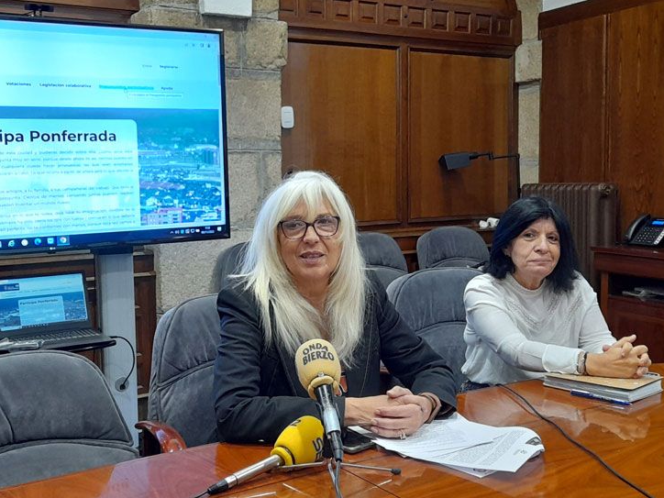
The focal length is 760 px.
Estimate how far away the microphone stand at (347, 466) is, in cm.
137.5
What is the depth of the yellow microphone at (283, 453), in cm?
134.8
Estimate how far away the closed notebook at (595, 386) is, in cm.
183.9
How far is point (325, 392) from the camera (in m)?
1.365
